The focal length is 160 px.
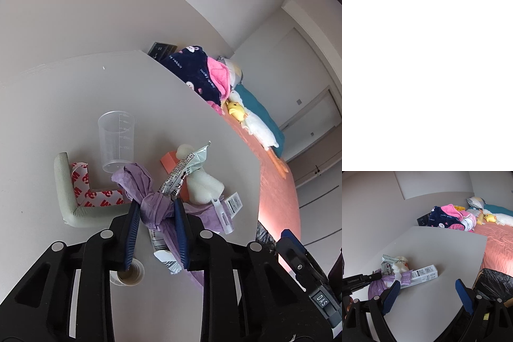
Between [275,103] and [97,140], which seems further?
[275,103]

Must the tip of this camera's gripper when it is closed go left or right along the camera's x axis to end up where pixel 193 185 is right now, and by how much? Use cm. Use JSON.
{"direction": "right", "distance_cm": 3.2}

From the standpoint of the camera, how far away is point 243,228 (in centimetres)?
25.3

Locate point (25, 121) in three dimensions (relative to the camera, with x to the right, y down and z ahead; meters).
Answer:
(-0.163, -0.056, 0.123)

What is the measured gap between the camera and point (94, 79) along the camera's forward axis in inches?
8.53

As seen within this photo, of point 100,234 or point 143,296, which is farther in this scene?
point 143,296

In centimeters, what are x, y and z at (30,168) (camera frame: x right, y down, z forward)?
(-13.4, -0.2, 11.2)

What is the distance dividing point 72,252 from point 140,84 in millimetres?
302

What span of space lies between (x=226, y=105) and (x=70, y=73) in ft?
4.82

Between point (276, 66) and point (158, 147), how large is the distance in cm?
298.2

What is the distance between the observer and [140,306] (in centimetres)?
11.2

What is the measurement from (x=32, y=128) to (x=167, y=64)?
510 mm

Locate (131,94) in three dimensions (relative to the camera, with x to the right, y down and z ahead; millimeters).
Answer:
(-66, -131, 248)

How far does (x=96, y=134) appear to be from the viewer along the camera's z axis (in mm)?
175

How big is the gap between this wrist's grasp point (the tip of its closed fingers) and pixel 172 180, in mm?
28

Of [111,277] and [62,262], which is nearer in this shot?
[62,262]

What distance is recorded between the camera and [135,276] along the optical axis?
0.351 feet

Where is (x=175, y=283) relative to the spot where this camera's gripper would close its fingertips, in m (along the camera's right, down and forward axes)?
(0.018, 0.088, 0.014)

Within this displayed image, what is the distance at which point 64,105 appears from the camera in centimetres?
16.4

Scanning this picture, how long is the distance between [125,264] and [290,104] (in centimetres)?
330.9

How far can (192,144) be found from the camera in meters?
0.28

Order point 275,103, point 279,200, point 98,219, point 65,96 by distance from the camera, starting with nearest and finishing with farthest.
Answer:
point 98,219 < point 65,96 < point 279,200 < point 275,103

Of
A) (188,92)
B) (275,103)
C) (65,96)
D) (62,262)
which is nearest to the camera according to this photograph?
(62,262)

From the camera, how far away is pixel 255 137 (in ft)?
4.91

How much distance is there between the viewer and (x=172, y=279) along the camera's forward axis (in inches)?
5.70

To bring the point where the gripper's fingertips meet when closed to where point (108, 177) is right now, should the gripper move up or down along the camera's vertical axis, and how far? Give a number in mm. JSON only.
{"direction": "up", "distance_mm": 25}
